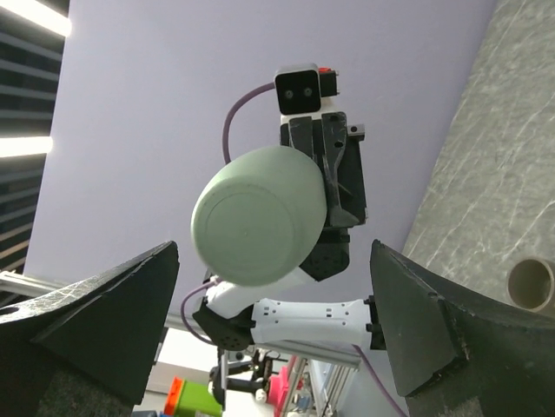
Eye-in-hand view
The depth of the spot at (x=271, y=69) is 29.2 inches.
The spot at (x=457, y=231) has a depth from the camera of 24.9 inches.
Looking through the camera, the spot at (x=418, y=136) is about 30.7 inches away.
